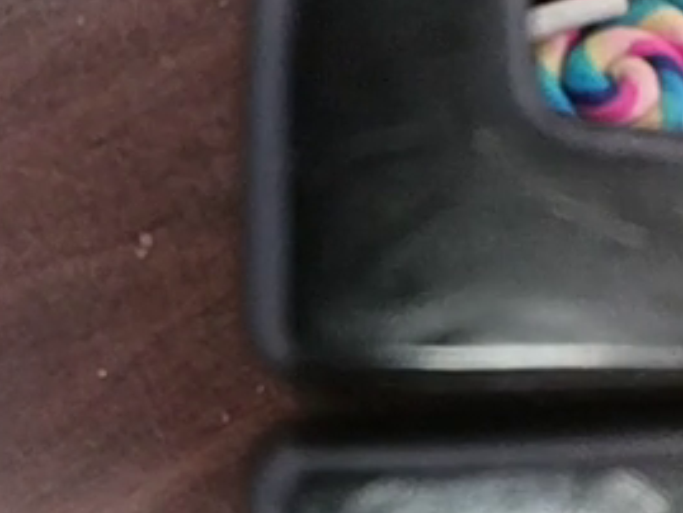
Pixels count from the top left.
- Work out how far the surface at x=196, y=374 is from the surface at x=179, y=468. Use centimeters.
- 1.8 cm
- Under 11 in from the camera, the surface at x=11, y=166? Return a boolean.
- true
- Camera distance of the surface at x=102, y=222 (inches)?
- 5.8 in
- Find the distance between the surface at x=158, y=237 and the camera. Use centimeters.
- 14.9 cm
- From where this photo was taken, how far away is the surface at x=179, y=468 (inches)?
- 5.9 in
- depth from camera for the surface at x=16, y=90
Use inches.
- 5.7 in
